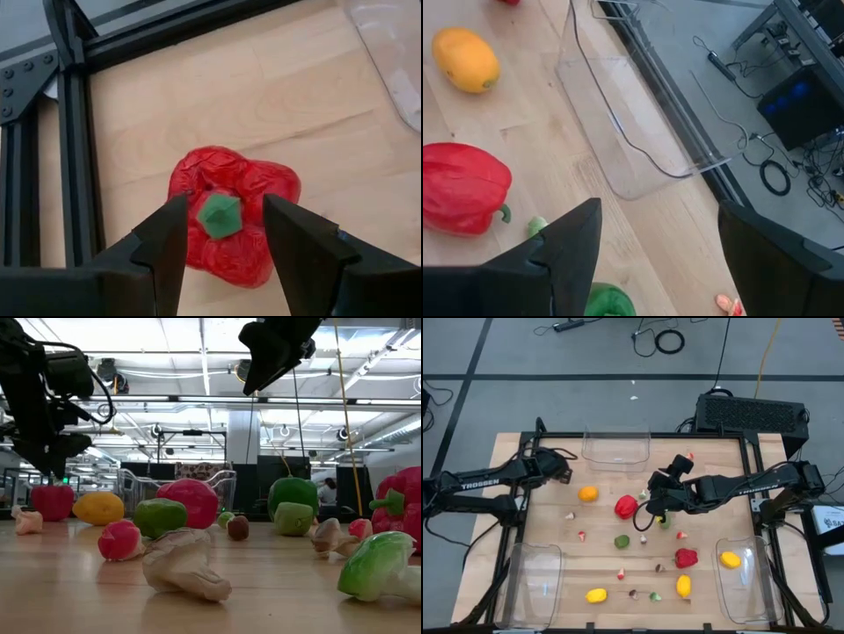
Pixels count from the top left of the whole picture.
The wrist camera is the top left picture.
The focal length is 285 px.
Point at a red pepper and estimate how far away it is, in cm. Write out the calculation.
Position in the image: (227, 219)
Endpoints: (204, 269), (245, 159)
Size in the image = sqrt((245 - 204)^2 + (269 - 159)^2) = 117 px
True size: about 5.5 cm
Distance = focal length * true size / size in the image = 285 * 5.5 / 117 = 13.4 cm
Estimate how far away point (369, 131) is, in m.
0.19
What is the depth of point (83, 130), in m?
0.22
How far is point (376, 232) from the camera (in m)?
0.17
